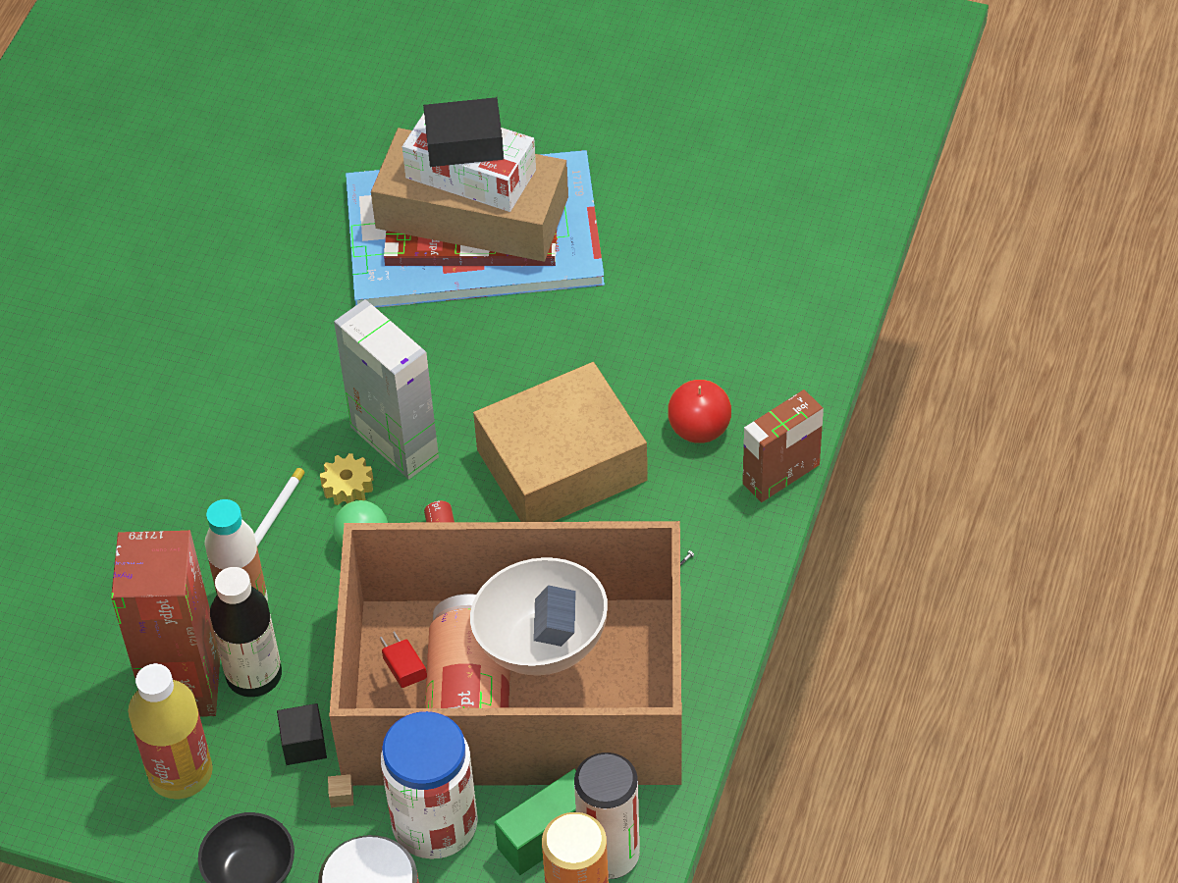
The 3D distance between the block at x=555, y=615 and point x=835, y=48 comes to 3 feet.
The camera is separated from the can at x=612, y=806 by 8 feet.
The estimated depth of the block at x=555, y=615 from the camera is 8 feet.
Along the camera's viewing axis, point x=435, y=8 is 10 feet out.
